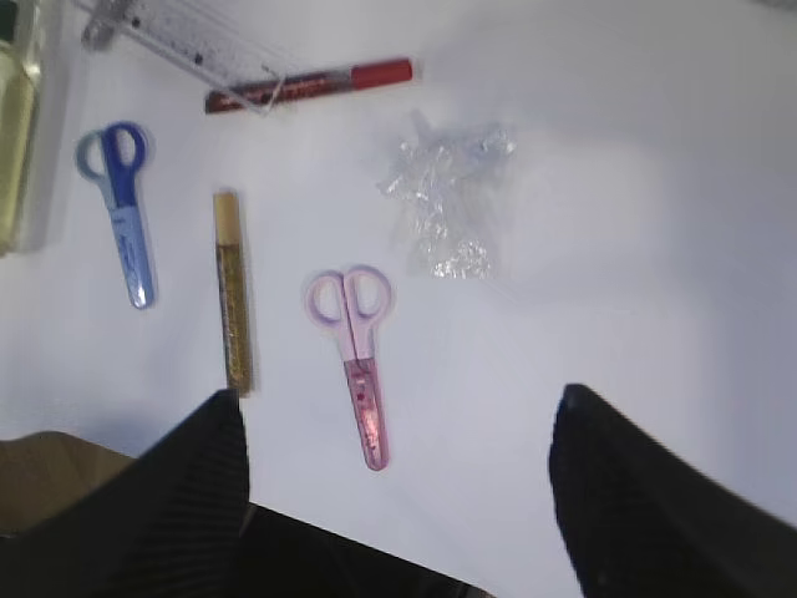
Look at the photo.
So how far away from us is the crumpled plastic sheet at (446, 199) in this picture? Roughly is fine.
about 35cm
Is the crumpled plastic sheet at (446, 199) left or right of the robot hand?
right
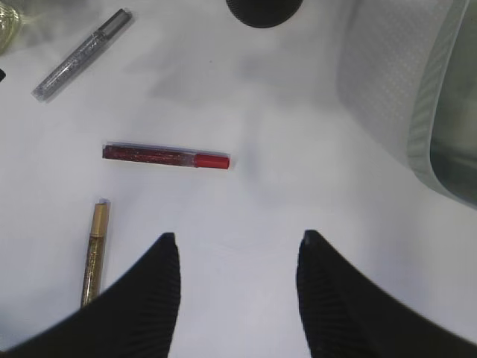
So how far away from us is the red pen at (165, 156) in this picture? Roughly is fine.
about 36cm
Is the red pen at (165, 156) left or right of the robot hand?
left
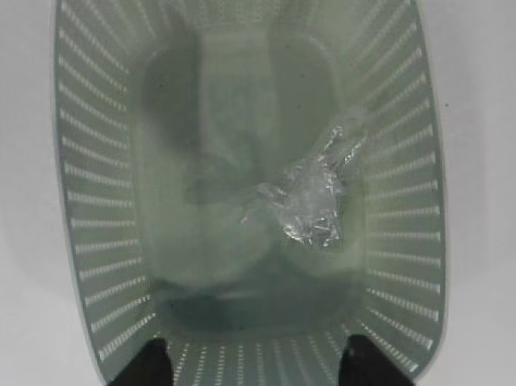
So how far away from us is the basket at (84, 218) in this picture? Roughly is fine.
about 24cm
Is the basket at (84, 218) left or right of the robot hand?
left
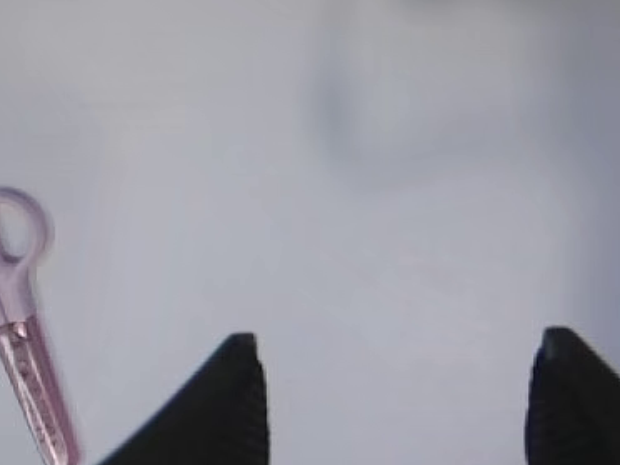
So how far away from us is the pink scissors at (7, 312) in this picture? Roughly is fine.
about 35cm
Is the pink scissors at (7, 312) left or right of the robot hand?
left
